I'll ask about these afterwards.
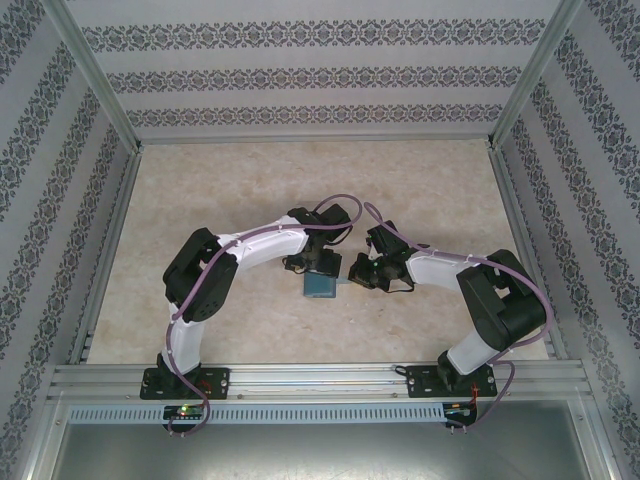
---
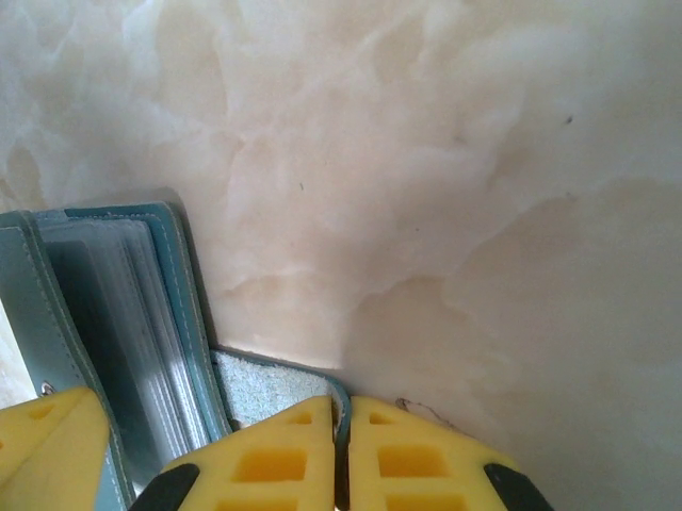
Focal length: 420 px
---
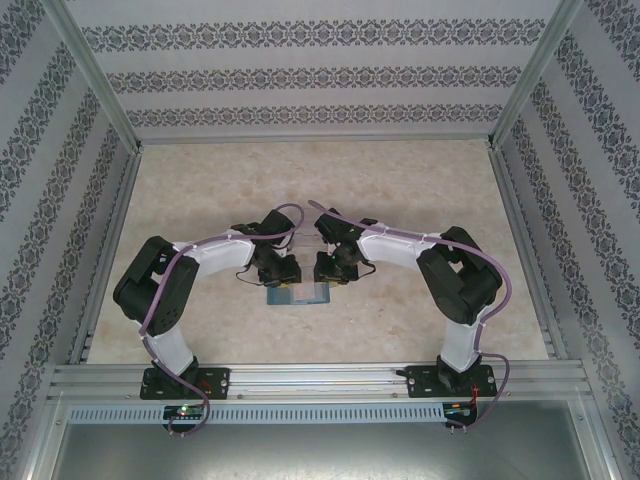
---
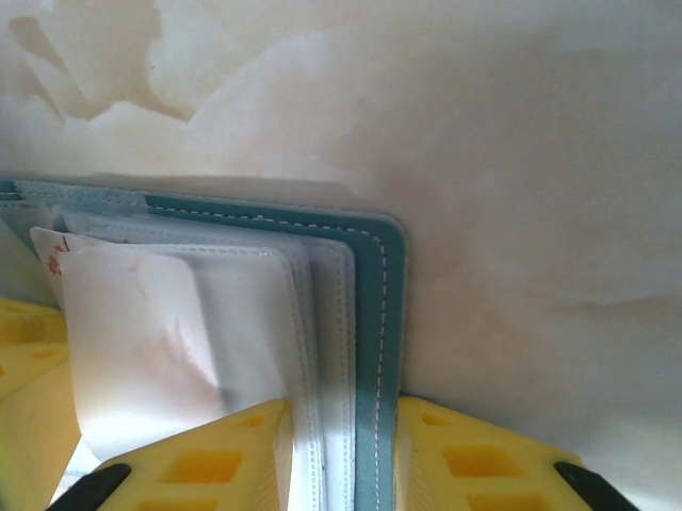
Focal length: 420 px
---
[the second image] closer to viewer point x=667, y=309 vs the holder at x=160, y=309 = point x=667, y=309
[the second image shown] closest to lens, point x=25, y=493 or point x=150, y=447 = point x=25, y=493
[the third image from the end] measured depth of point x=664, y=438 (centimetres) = 6.0
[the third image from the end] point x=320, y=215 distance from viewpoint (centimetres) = 8.2
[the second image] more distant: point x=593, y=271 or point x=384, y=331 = point x=384, y=331
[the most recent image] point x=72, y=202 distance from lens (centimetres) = 9.8
